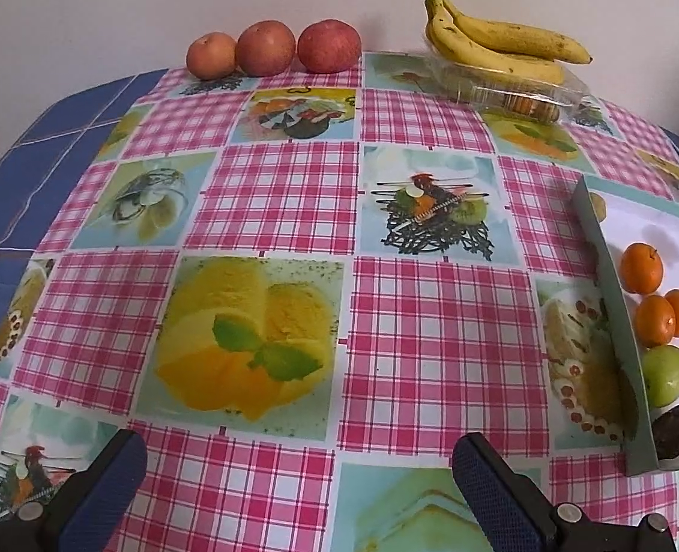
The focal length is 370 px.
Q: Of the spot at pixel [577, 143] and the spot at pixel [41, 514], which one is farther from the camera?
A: the spot at pixel [577, 143]
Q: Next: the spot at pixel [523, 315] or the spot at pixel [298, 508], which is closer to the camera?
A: the spot at pixel [298, 508]
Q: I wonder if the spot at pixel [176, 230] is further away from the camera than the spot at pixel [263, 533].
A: yes
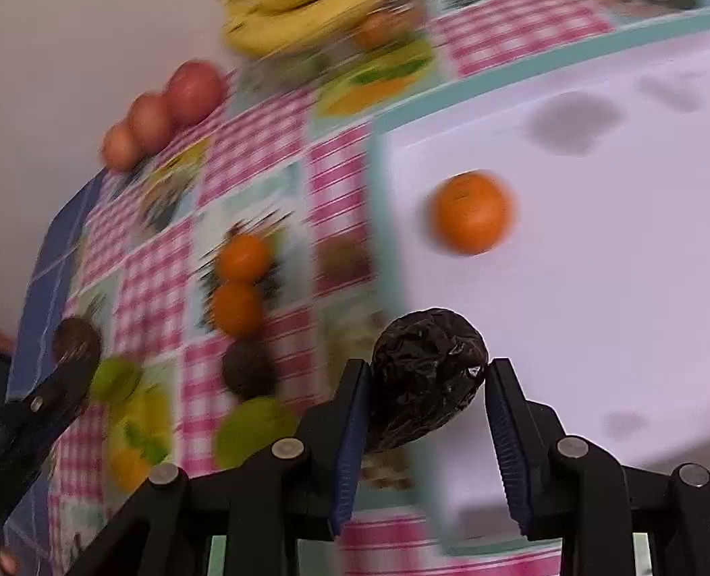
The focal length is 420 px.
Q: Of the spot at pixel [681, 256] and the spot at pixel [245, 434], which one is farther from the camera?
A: the spot at pixel [245, 434]
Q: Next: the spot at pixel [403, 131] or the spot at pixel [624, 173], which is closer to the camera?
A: the spot at pixel [624, 173]
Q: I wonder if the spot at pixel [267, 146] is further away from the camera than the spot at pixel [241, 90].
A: no
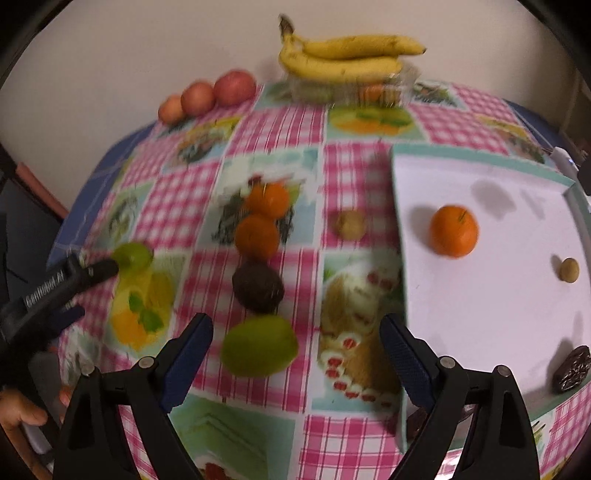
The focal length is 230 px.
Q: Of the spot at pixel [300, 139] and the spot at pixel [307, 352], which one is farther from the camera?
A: the spot at pixel [300, 139]
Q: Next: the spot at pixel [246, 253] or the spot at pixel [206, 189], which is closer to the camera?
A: the spot at pixel [246, 253]
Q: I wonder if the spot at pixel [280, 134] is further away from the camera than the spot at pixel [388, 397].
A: yes
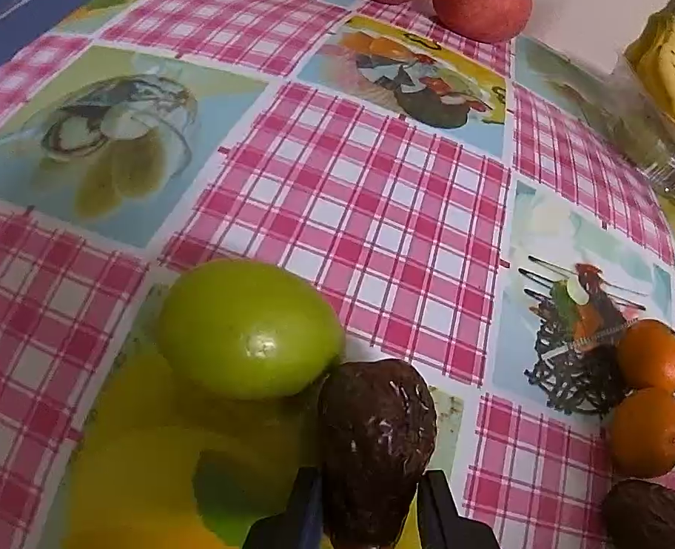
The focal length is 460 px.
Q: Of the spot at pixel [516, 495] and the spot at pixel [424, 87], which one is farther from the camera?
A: the spot at pixel [424, 87]
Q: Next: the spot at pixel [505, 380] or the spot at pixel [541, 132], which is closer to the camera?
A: the spot at pixel [505, 380]
